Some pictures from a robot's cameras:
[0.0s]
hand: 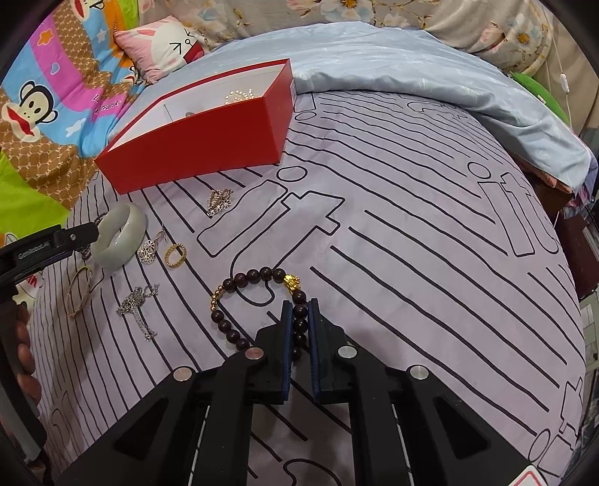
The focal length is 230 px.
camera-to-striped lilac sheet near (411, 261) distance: 13 cm
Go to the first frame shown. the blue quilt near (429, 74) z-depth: 26 cm
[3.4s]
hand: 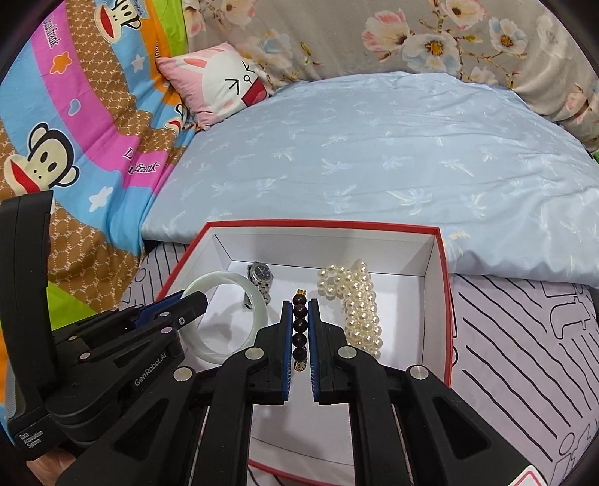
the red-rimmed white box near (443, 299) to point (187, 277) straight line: 22 cm
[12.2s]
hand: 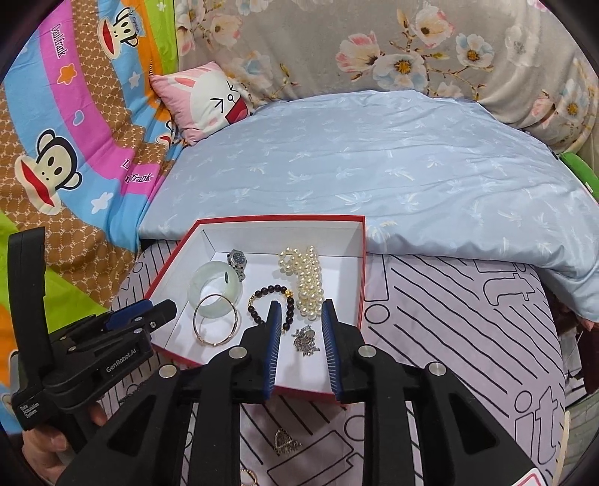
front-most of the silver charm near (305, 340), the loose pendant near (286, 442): the loose pendant
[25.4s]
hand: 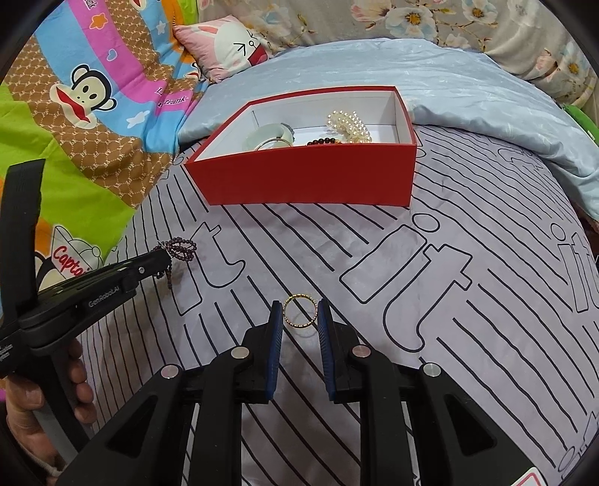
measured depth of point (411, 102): 26 cm
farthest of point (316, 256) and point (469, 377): point (316, 256)
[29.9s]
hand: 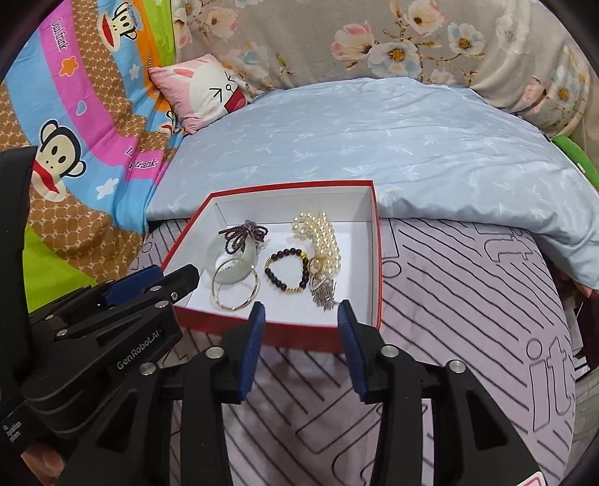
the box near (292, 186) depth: 29 cm
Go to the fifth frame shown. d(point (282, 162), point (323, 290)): 26 cm
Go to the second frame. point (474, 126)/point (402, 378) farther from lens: point (474, 126)
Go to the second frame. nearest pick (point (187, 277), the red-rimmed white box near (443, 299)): the red-rimmed white box near (443, 299)
